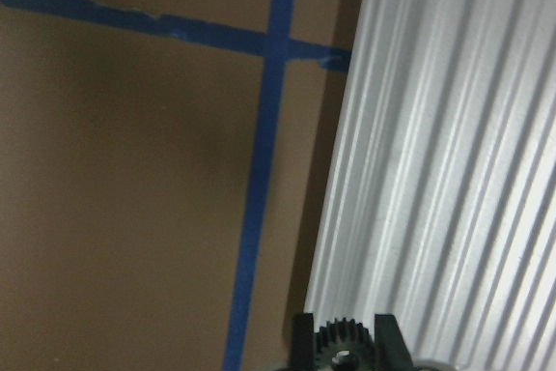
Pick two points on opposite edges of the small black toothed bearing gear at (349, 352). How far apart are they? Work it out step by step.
Real span ≈ 1.6 cm
Endpoints: (317, 352), (374, 352)
Span in pixels = 374 - 317 = 57 px
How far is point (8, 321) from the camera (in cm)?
26.8
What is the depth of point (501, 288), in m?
0.247
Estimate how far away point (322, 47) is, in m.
0.216
